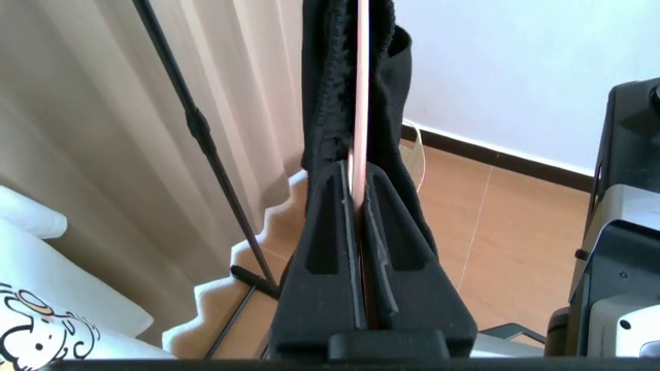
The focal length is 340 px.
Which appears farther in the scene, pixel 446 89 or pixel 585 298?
pixel 446 89

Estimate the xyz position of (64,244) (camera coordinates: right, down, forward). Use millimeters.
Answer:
(-496, 108, 616)

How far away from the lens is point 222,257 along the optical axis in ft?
3.965

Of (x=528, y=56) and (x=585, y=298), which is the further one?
(x=528, y=56)

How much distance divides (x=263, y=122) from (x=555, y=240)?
1.166 m

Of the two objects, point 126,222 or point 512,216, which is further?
point 512,216

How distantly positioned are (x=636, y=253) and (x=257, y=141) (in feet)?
3.306

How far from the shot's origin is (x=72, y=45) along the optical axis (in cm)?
53.8

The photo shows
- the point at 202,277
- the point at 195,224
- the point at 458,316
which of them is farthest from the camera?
the point at 202,277

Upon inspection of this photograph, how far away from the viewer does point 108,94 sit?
619 millimetres

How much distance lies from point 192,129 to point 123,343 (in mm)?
417

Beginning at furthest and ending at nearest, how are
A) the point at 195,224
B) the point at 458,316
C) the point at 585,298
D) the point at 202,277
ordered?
the point at 202,277, the point at 195,224, the point at 585,298, the point at 458,316

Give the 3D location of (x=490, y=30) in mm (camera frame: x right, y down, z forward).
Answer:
(545, -532, 1128)

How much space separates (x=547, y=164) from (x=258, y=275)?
49.71 inches

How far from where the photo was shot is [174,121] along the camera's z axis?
2.782 feet

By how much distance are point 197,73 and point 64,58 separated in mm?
289

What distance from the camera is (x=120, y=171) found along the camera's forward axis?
74.8cm

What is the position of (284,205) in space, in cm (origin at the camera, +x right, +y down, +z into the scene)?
(-19.8, 8.2, 146.6)

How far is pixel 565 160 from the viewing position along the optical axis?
1.356 metres

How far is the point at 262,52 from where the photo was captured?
0.983m

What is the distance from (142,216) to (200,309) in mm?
482

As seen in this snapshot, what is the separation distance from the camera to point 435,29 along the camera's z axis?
1.208 metres

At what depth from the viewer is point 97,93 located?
1.980ft
